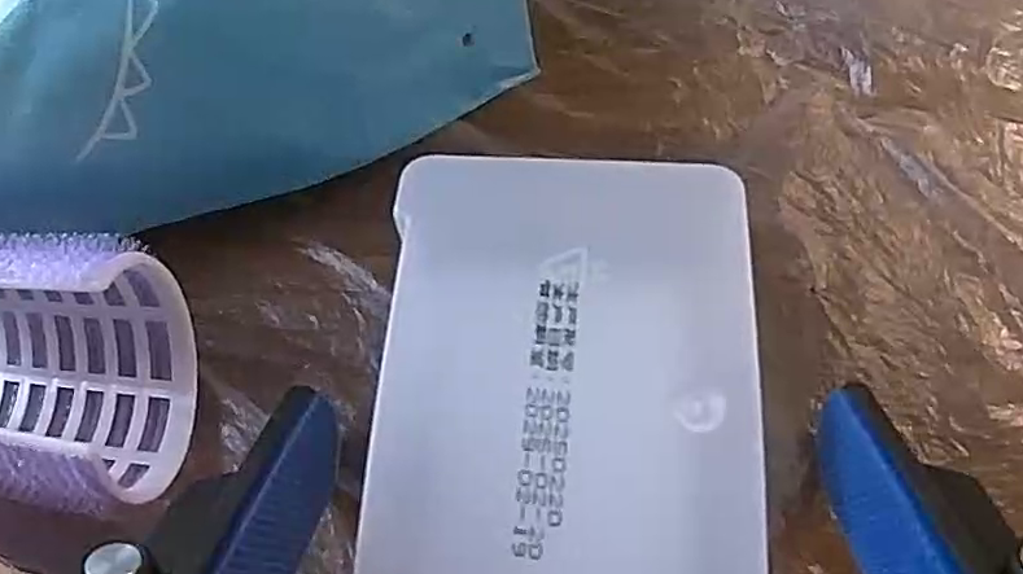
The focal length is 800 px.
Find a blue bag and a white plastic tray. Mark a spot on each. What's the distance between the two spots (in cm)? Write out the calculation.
Blue bag: at (214, 12), depth ≈ 11.4 cm
White plastic tray: at (559, 544), depth ≈ 9.9 cm
Offset in the image plane ≈ 9.4 cm
Depth offset = 11.4 - 9.9 = 1.5 cm
Distance = sqrt(offset in the image plane^2 + depth offset^2) = sqrt(9.4^2 + 1.5^2) = 9.5 cm
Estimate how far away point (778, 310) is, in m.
0.128
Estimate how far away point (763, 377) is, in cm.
12.1
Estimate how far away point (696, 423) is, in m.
0.109
